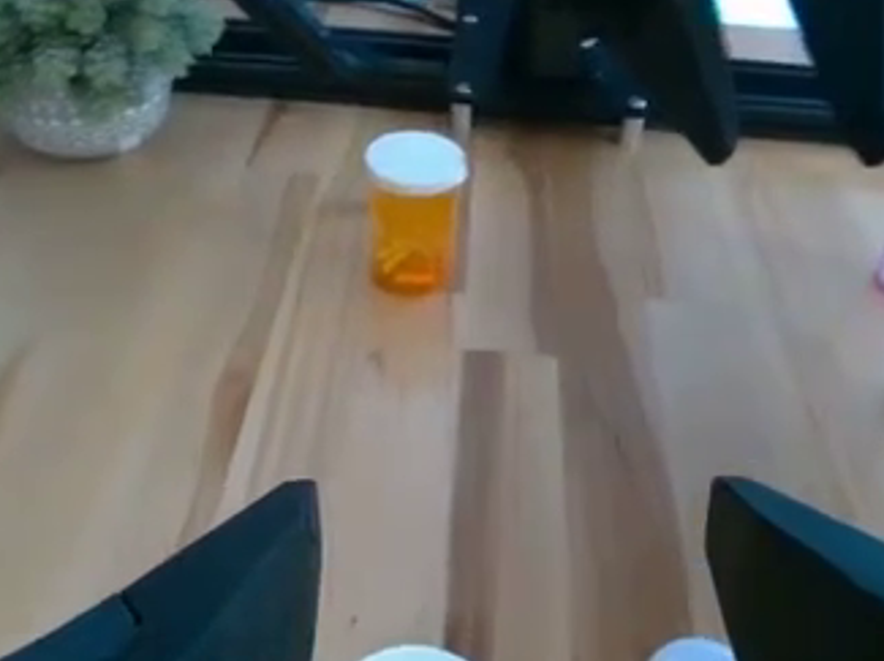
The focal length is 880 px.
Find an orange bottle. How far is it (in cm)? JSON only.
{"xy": [417, 167], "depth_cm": 39.3}
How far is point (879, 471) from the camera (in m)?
0.364
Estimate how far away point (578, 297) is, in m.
0.437
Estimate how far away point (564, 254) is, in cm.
46.3
